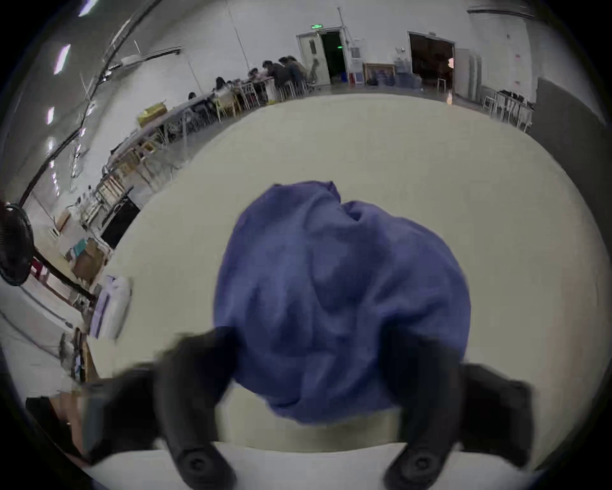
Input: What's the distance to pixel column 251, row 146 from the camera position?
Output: 0.386 metres
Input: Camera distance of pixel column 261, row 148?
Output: 0.366 metres
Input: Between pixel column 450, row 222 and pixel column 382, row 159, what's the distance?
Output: 0.149 metres
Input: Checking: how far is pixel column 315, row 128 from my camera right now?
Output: 0.380 metres
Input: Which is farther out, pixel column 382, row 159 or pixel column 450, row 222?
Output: pixel column 382, row 159
